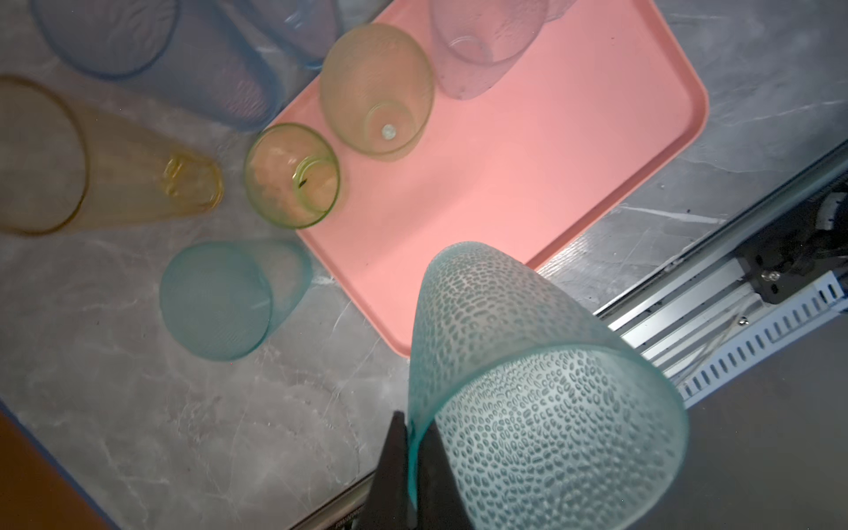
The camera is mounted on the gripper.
**Question:** Sorting the image centre and the dimpled teal-rimmed tumbler at 584,418 by x descending, which comes first, the object or the centre?
**Answer:** the object

**Question:** After rotating the image 180 degrees, does the smooth blue tumbler at 169,48 appear to the left of the dimpled teal-rimmed tumbler at 584,418?
**Answer:** no

**Question:** After turning this image 90 degrees to the left, is the smooth blue tumbler at 169,48 in the bottom or top half?
**Answer:** bottom

